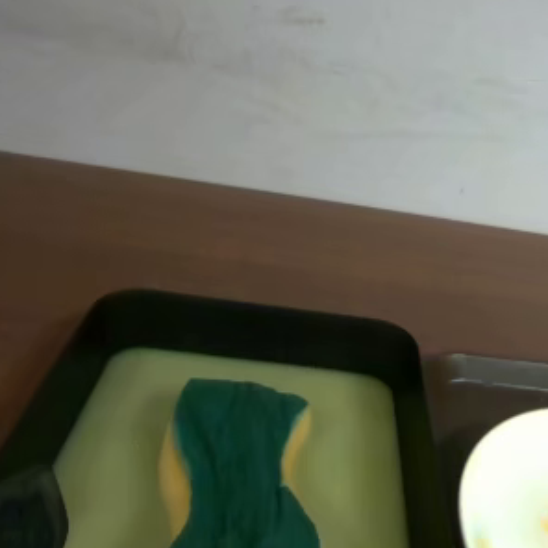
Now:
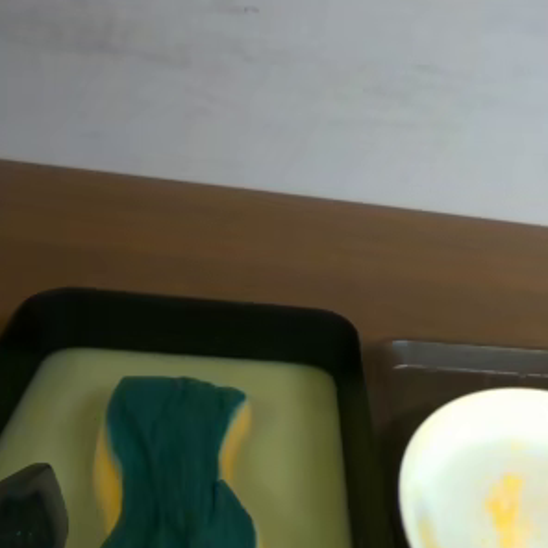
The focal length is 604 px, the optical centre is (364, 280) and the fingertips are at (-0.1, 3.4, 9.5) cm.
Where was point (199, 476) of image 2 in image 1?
[265, 481]
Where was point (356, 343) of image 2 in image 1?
[416, 355]
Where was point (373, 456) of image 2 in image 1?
[433, 470]
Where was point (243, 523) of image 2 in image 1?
[307, 530]
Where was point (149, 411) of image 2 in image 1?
[214, 414]
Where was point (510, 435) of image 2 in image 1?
out of view
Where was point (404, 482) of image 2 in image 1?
[463, 498]
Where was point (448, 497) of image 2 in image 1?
[507, 516]
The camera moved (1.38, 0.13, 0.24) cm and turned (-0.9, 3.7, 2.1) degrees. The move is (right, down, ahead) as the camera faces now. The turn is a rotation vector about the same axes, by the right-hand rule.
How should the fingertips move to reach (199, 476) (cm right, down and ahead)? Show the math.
Same point in image 1: (265, 481)
Lens distortion: small
Without the rotation = (265, 481) rotated by (0.9, -3.7, -2.1) degrees = (232, 477)
Parallax in x = 232 - 199 = 33 px
Pixels from centre = 232 - 364 = -132 px
Depth = (focal length * move right - pixels from centre * move ahead) / parallax = (604 * 1.38 - (-132) * 0.24) / 33 = (833.52 - (-31.68)) / 33 = 865.2 / 33 = 26.2 cm
Right of the camera = (x - centre x) * depth / focal length = (199 - 364) * 26.2 / 604 = -7.2 cm
Down from the camera = (y - centre y) * depth / focal length = (476 - 280) * 26.2 / 604 = 8.5 cm
From the fingertips = (right, down, depth) - fingertips = (-7.2, 8.5, 26.2) - (-0.1, 3.4, 9.5) = (-7.1, 5.1, 16.7) cm
Is that point where the fingertips would close? no
